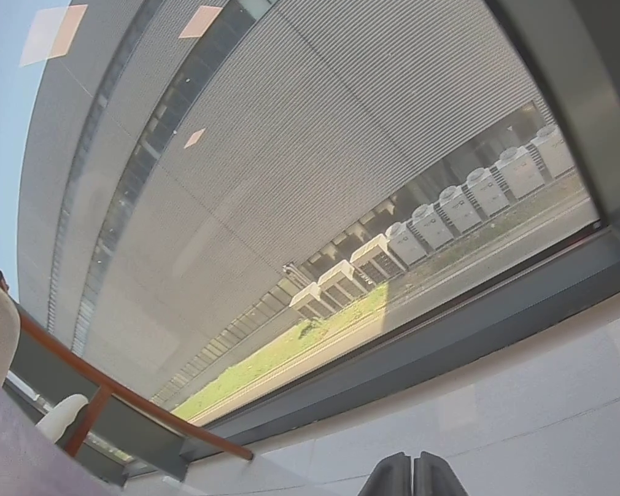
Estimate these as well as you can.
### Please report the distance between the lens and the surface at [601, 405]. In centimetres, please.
I'd say 20.8 cm.

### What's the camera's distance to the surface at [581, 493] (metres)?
It's about 0.168 m away.

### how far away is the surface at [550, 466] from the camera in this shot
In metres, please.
0.211 m from the camera.

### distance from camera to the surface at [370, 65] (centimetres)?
Depth: 35.4 cm.

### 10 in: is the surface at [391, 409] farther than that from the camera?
Yes

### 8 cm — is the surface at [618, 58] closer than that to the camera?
No

